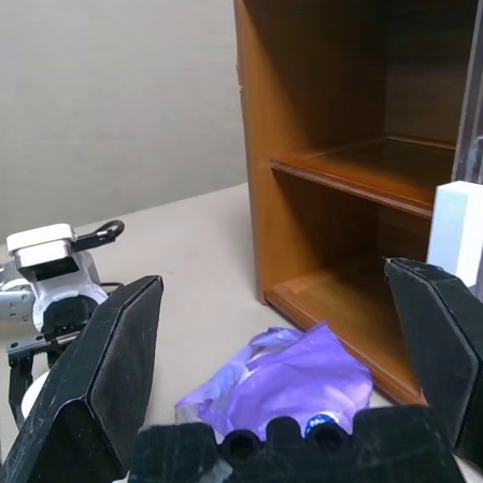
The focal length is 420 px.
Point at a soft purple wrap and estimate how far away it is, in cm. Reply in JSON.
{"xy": [297, 373], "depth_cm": 27.4}
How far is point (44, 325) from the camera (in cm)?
31.5
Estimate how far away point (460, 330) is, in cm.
7.2
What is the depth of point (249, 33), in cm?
36.9
